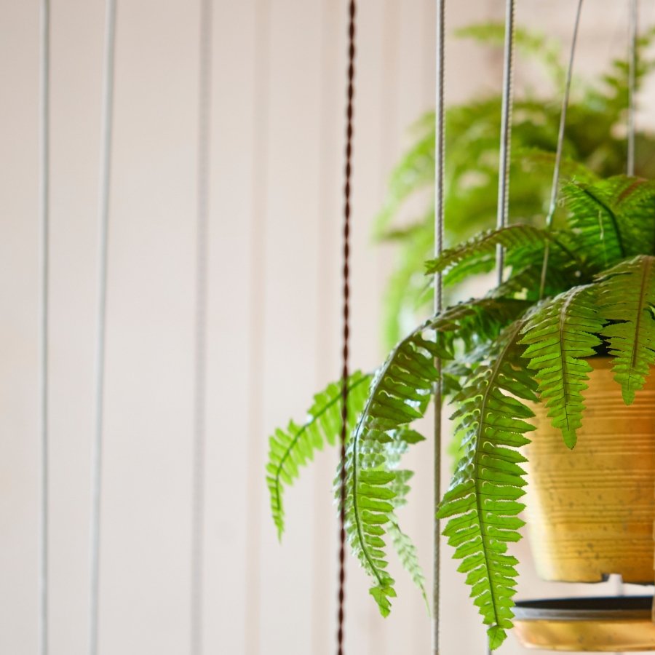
### Tell me the distance from the viewpoint to the frond midrib seen at <477, 488>.
Roughly 4 ft

### Tell me the distance from the viewpoint to the potted plant seen at <617, 395>.
Roughly 4 ft

### Tell me the distance from the viewpoint to the fern frond seen at <492, 479>.
Roughly 4 ft

### Tell me the distance from the viewpoint to the spot at pixel <547, 536>.
Roughly 4 ft

### Tell me the distance from the viewpoint to the spot at pixel <549, 484>.
Roughly 4 ft

### Tell me the distance from the viewpoint to the spot at pixel <581, 562>.
Roughly 4 ft

### Could you estimate how far the spot at pixel <621, 423> is from the camera?
Roughly 4 ft

